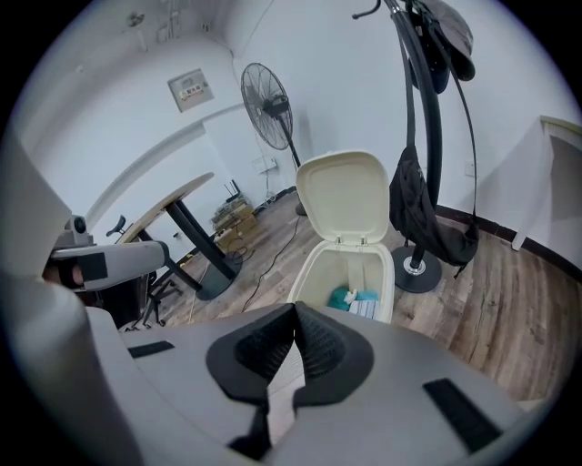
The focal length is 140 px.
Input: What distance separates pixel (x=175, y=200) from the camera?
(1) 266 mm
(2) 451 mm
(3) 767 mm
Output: 3
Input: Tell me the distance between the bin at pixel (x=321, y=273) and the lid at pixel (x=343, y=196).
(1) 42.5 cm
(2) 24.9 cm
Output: 2
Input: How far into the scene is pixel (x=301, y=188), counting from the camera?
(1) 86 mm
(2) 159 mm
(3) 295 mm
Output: 3
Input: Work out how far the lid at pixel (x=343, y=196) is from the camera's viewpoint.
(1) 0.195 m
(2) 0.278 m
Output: 2
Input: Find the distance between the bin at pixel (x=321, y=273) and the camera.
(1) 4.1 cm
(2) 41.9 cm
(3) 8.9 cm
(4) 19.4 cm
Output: 2
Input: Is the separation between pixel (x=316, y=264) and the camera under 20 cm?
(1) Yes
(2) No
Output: 2
